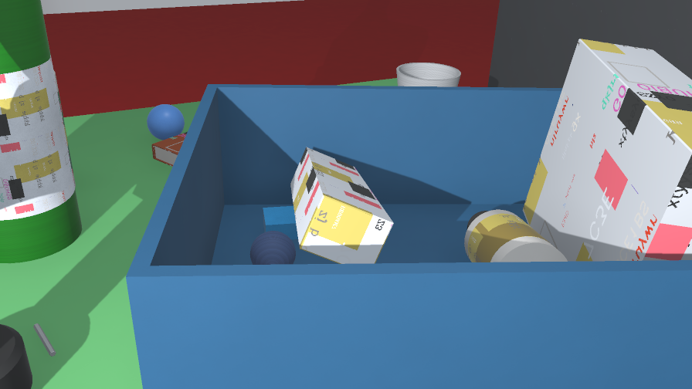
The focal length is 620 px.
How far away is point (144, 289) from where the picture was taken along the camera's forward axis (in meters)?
0.293

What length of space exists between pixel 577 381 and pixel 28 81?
422 millimetres

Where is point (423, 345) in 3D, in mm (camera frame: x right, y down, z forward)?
(40, 77, 320)

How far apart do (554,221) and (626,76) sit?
126 millimetres

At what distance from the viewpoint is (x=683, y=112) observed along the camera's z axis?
368mm

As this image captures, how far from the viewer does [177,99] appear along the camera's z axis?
9.239 feet

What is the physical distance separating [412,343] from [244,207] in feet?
1.032

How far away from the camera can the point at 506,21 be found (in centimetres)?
105.2

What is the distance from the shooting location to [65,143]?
51.5 centimetres

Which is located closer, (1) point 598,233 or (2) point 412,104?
(1) point 598,233

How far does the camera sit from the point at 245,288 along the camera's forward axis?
296 millimetres

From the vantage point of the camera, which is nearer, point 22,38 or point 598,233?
point 598,233

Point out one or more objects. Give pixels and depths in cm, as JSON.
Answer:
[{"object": "box", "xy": [337, 211], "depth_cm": 38.1}, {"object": "ball", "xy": [273, 249], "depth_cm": 47.6}]

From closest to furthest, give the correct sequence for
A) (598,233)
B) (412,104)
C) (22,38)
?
1. (598,233)
2. (22,38)
3. (412,104)

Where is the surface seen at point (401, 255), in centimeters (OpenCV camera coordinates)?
(4.7, 5.2, 53.0)

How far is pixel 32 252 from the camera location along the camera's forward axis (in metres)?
0.508

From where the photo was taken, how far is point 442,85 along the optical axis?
738 mm

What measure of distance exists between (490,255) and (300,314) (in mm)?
169
